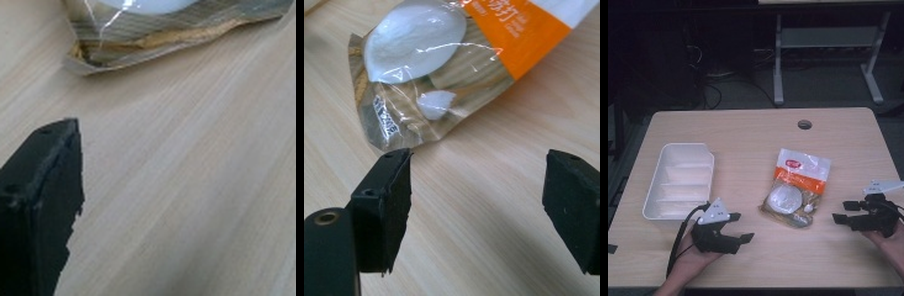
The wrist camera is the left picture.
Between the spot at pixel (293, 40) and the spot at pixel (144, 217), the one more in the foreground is the spot at pixel (144, 217).
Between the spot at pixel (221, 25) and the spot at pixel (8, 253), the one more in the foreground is the spot at pixel (8, 253).
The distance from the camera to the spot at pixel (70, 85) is 17.9 cm.
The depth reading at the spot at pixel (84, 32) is 17.1 cm.
